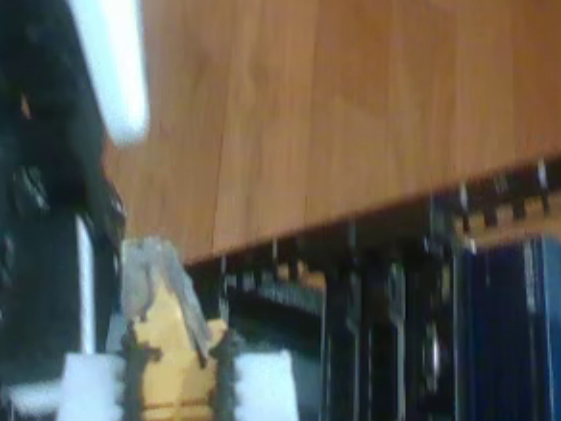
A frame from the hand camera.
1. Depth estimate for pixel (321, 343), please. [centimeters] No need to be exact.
Approximately 66 cm.
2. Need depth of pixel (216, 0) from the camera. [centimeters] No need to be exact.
Approximately 219 cm.
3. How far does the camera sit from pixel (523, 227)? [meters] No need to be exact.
Approximately 0.59 m.
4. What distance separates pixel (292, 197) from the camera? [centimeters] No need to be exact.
Approximately 222 cm.
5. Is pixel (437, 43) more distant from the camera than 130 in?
No.
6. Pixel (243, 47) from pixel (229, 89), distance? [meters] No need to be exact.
Approximately 0.10 m.
